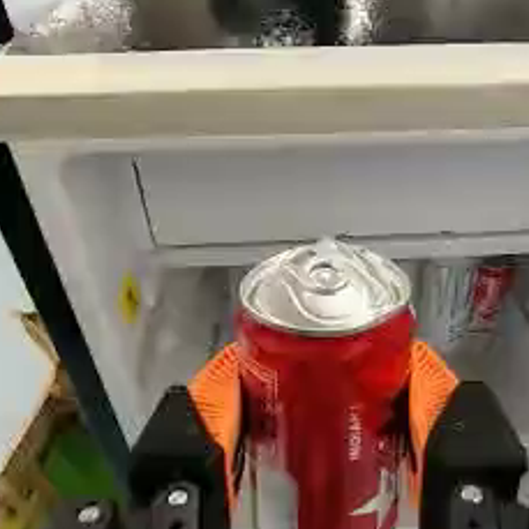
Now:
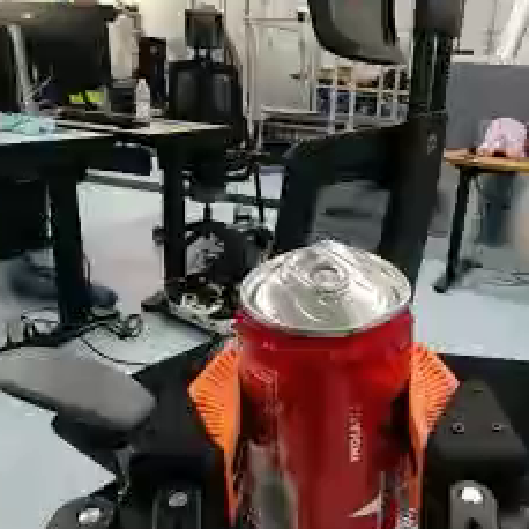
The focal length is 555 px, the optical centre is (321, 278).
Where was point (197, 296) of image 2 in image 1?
hidden
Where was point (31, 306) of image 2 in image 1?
out of view
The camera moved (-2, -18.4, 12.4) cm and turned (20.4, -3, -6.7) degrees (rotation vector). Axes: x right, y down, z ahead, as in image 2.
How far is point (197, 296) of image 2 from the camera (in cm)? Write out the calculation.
Match in image 1: hidden, so can't triangulate
Depth by eye ≈ 228.1 cm
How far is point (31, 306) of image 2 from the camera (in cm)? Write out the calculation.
Match in image 1: out of view, so can't triangulate
Depth by eye ≈ 244.4 cm
